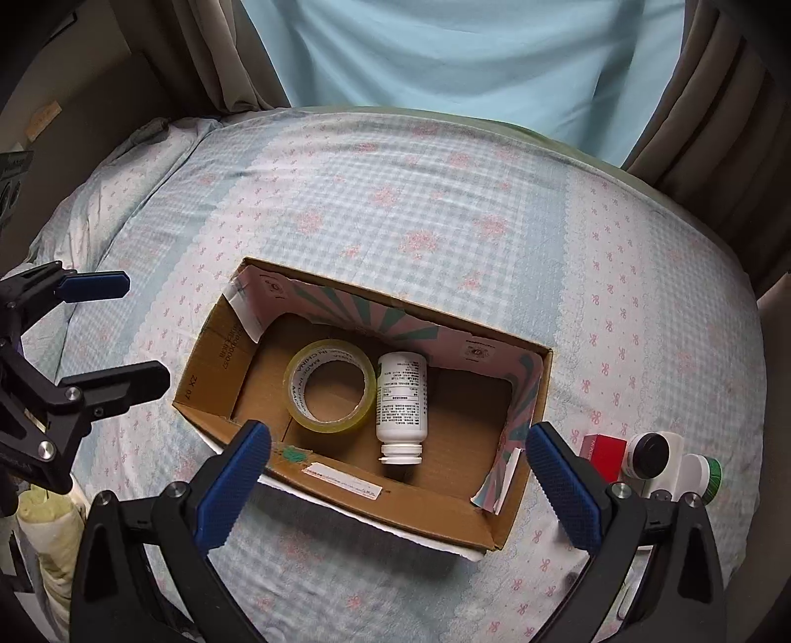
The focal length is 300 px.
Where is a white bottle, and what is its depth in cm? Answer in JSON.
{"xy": [402, 391], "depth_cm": 27.9}
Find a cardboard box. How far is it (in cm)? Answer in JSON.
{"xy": [232, 380], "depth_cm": 30.9}
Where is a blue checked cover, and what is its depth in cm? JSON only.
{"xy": [498, 231], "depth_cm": 39.5}
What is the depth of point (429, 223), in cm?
40.9
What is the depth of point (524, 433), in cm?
21.9
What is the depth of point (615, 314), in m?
0.335
